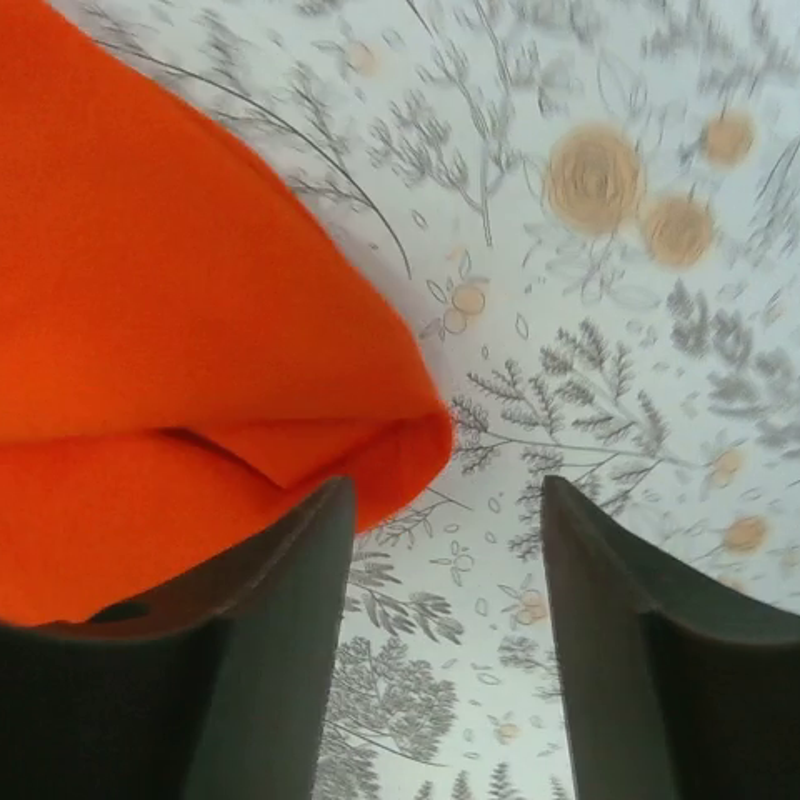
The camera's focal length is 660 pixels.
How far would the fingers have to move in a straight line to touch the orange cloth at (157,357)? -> 10.5 centimeters.
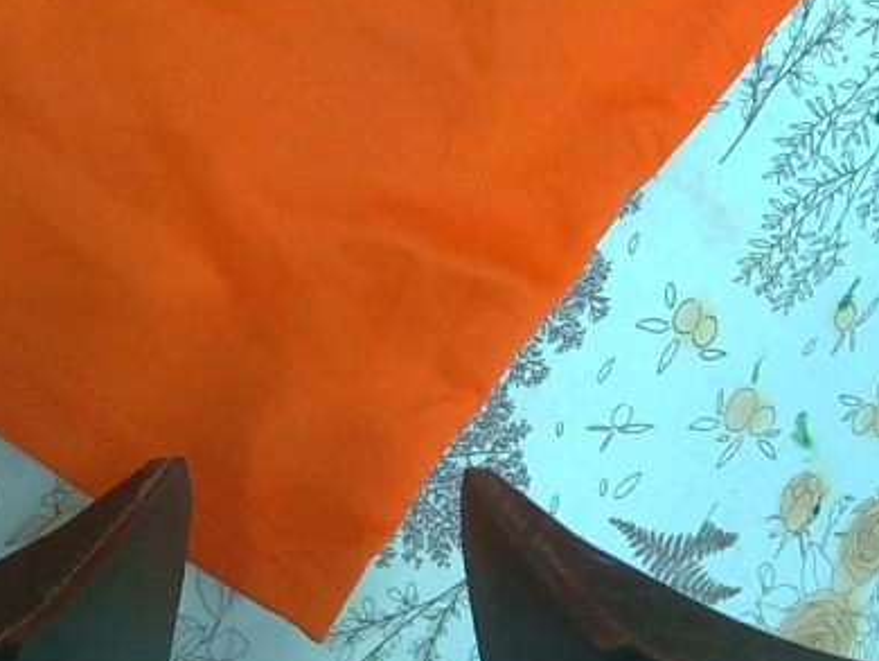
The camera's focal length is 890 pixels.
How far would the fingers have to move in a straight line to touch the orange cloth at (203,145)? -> 7.3 centimeters.
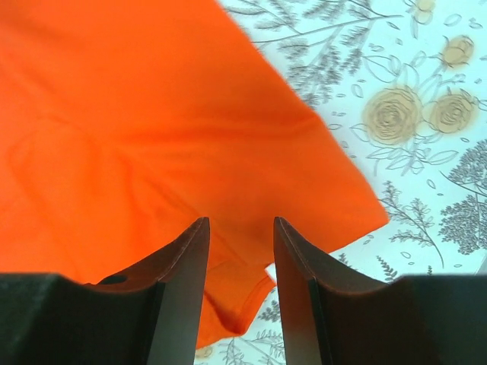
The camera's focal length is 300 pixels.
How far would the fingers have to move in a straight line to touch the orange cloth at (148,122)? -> 10.5 centimeters.
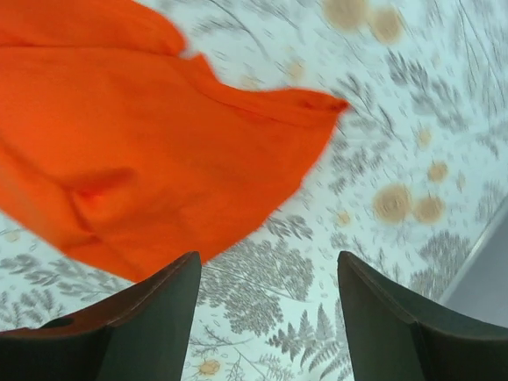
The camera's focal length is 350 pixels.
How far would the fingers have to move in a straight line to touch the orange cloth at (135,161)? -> 17.2 centimeters.
